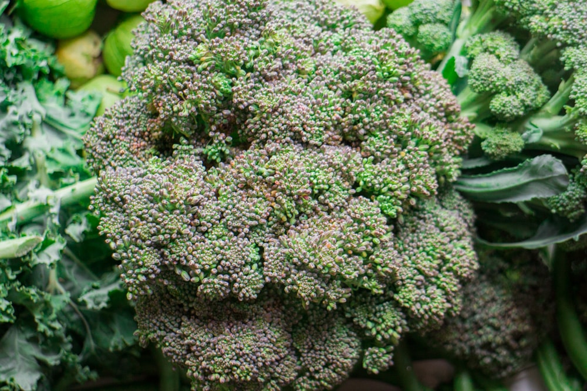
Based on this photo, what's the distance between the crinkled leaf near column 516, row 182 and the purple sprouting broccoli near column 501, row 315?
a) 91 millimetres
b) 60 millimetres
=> a
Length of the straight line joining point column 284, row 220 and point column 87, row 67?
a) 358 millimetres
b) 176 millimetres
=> b
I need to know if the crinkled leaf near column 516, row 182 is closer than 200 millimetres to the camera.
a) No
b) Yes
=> a
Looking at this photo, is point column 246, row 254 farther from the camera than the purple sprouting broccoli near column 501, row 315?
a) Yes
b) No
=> b
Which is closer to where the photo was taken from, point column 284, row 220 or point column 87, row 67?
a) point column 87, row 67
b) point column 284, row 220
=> b
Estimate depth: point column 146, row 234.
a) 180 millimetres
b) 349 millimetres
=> b
